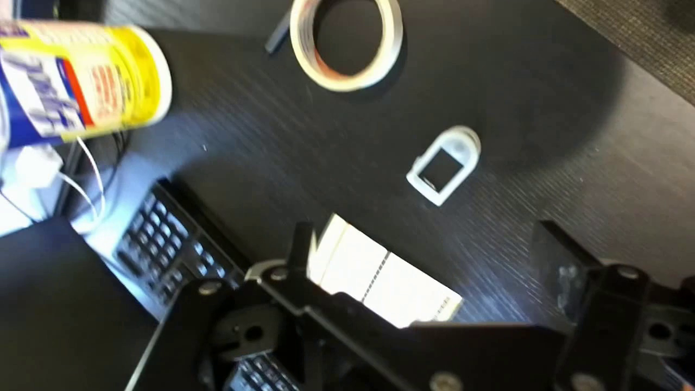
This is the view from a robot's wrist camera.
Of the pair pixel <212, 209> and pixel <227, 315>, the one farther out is pixel <212, 209>.
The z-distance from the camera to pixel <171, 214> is 47.9 cm.
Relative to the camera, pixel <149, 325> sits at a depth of 45.8 cm.
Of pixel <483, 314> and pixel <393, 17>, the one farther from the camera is pixel <483, 314>.
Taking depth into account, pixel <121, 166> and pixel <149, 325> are 21.6 cm apart.
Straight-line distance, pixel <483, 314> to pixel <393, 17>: 28.3 cm.
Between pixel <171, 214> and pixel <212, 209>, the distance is 4.7 cm.
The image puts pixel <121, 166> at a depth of 53.3 cm.
